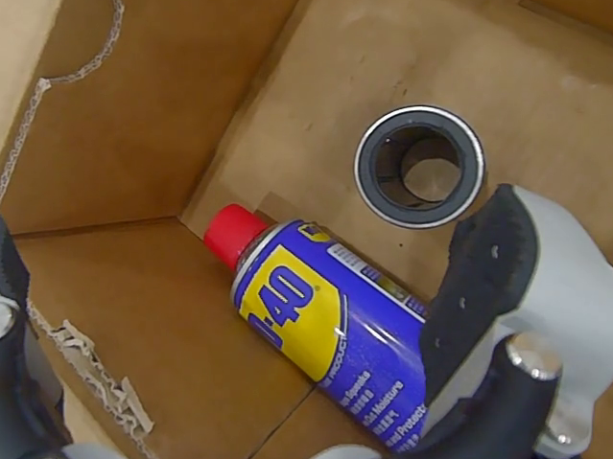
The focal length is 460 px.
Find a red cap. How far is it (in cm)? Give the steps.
Pixel: (234, 228)
Endpoints: (215, 254), (250, 210)
Span in the image = √((250 − 215)² + (254 − 210)²) = 56 px
True span ≈ 3.2 cm
Depth = focal length × true span / span in the image = 460 × 3.2 / 56 = 26.3 cm
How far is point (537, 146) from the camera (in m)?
0.221
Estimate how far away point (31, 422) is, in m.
0.070
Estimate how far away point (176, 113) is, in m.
0.259
